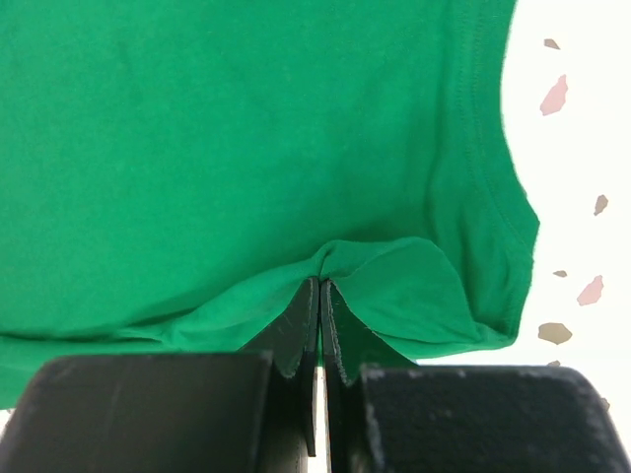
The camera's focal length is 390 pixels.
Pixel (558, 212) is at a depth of nine inches.
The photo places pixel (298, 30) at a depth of nine inches.
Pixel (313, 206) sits ten inches from the camera.
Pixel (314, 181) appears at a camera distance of ten inches.
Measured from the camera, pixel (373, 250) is eight inches away.
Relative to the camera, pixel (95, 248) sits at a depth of eleven inches.
